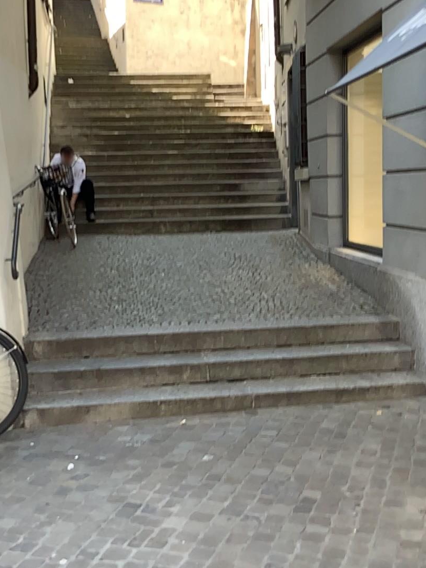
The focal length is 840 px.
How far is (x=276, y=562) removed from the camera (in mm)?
3341

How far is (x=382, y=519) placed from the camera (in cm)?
369

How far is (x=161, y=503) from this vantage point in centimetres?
394

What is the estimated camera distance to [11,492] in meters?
4.13

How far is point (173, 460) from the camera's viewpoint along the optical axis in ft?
14.7
